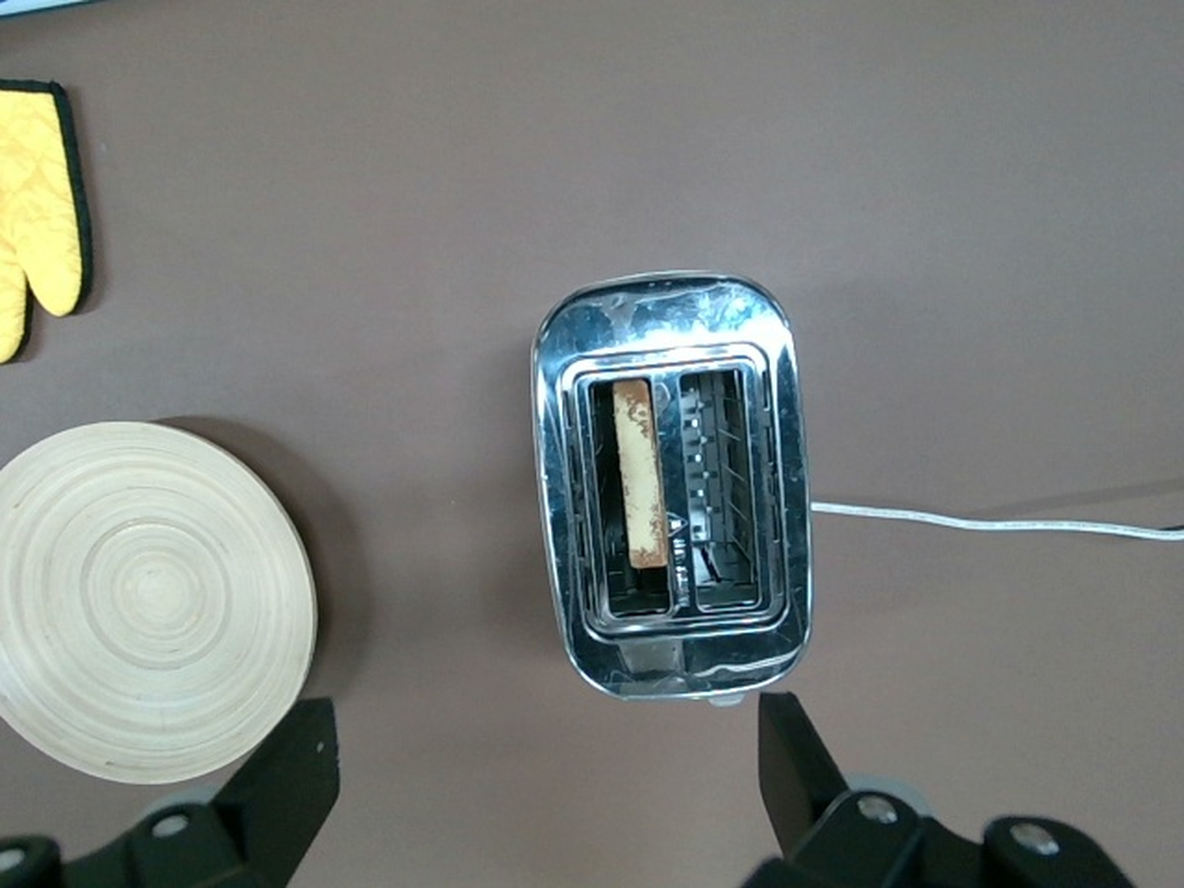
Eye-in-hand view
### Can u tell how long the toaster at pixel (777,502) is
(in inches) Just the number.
9.8

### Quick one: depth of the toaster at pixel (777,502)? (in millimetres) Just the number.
418

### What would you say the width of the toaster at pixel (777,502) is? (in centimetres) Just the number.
15.6

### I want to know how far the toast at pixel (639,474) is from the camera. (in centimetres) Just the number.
40.9

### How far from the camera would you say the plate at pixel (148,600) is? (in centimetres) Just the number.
59.7

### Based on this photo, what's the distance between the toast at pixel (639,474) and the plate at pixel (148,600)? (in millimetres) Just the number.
457

